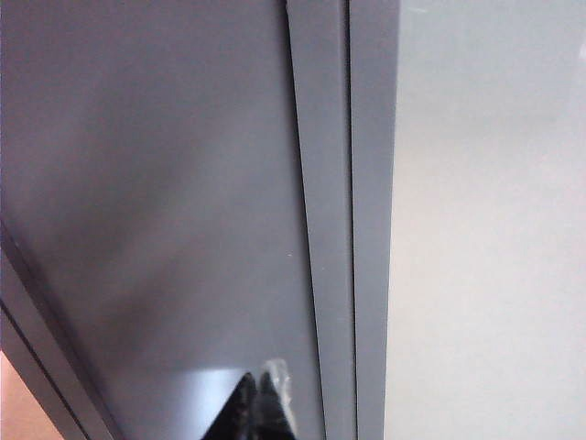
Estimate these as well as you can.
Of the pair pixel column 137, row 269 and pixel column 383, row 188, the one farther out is pixel column 137, row 269.
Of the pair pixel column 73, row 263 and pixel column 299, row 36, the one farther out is pixel column 73, row 263.
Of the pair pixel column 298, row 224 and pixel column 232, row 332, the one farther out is pixel column 232, row 332.
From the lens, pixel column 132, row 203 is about 28 centimeters away.
